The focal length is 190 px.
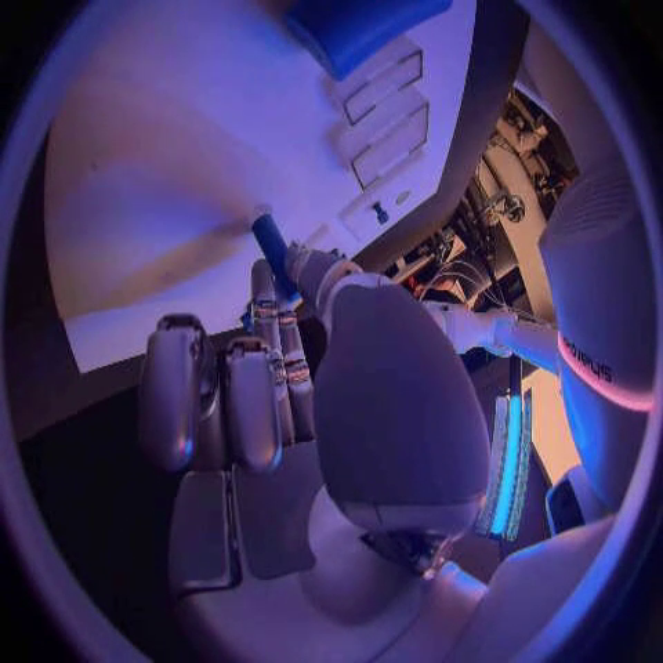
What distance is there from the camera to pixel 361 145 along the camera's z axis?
99 mm

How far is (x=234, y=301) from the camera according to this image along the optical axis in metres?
0.212

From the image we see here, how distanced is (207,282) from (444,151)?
0.297 m

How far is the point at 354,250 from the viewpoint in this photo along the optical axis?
315mm

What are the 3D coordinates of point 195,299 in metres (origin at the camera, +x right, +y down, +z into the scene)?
(-0.127, -0.025, 0.153)

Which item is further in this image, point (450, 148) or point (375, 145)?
point (450, 148)

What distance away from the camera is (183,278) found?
0.393 feet

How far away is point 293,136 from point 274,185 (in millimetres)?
32

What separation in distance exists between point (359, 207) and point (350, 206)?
0.038ft

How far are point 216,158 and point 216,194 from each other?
0.84 inches

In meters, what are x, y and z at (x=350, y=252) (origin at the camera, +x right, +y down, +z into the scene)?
(0.040, -0.108, 0.305)

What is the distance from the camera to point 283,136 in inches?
3.24

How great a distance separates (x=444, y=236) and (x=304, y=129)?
144.4 centimetres

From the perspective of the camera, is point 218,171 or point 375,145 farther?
point 375,145

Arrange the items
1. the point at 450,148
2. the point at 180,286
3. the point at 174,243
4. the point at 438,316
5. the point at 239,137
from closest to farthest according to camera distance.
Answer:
the point at 239,137 → the point at 174,243 → the point at 180,286 → the point at 450,148 → the point at 438,316

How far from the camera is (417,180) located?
0.652 ft

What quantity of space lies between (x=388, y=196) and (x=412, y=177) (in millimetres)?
38

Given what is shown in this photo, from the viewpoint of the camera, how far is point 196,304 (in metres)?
0.161

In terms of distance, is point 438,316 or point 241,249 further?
point 438,316

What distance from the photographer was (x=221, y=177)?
80mm

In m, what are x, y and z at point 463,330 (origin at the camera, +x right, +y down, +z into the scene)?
(0.380, -0.001, 0.434)

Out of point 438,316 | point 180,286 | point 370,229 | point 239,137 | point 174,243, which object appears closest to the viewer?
point 239,137

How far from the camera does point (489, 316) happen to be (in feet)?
1.483
